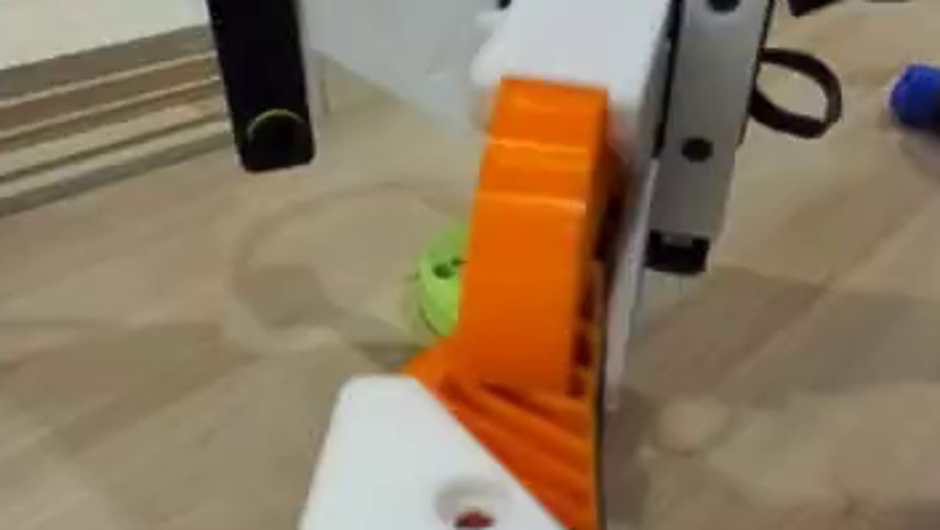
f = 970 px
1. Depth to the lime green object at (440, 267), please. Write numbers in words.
forty-two centimetres
